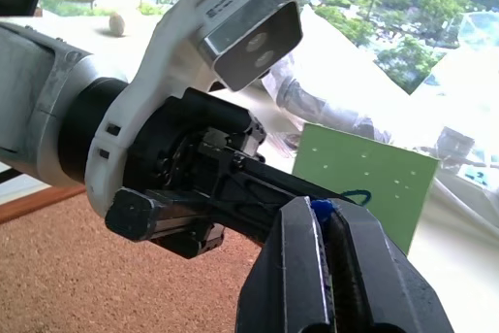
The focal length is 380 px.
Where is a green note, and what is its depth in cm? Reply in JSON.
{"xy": [338, 161], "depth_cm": 14.7}
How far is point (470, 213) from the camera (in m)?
0.428
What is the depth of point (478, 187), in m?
0.425
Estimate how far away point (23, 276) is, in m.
0.233
